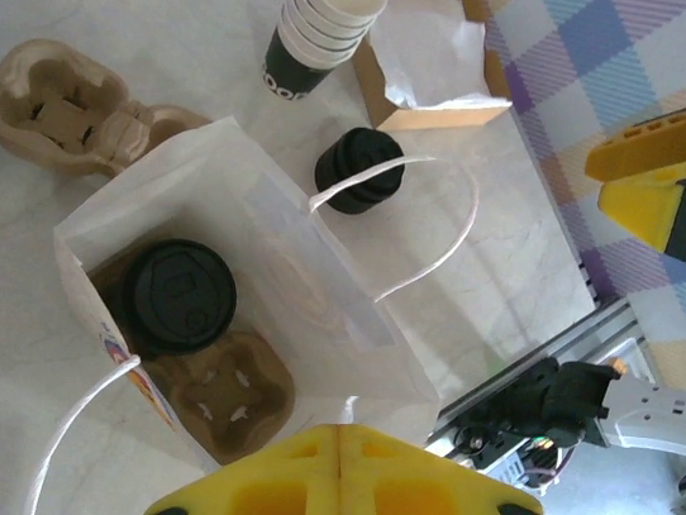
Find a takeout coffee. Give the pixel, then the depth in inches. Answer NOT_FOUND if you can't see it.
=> (180,292), 14.3 in
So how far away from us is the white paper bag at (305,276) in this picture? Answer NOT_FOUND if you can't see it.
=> 13.5 in
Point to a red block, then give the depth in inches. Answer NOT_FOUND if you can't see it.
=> NOT_FOUND
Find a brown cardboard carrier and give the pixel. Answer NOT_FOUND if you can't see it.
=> (225,395)
